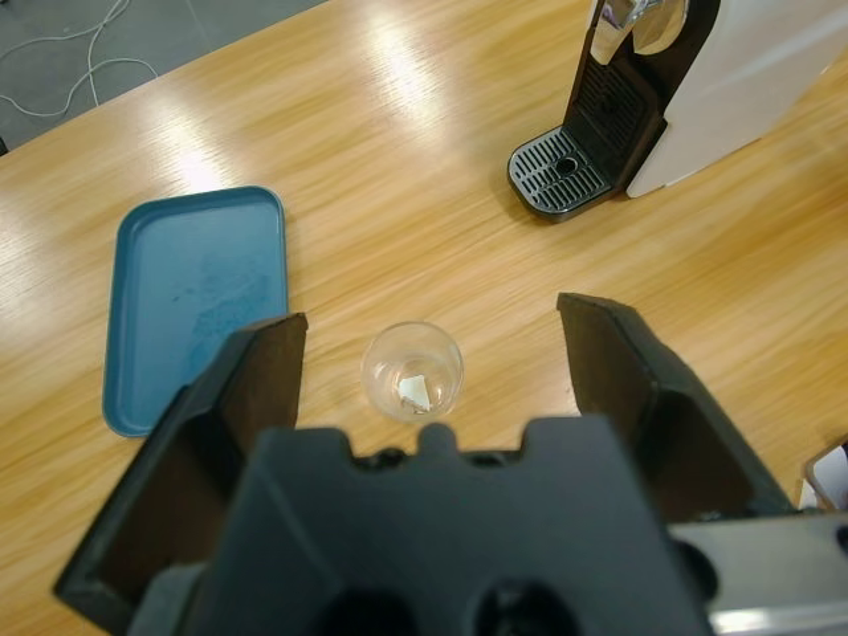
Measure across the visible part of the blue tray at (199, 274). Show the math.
Real span ≈ 17.2 cm
Opposite edges: (110, 311), (286, 311)
Span in pixels = 286 − 110 = 176 px
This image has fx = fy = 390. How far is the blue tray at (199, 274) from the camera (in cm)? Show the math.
Distance from the camera = focal length × real span / span in pixels = 390 × 17.2 / 176 = 38.1 cm
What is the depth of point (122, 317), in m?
0.382
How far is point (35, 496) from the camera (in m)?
0.343
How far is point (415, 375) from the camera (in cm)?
35.4
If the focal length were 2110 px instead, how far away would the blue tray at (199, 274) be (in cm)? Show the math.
Distance from the camera = focal length × real span / span in pixels = 2110 × 17.2 / 176 = 206.2 cm
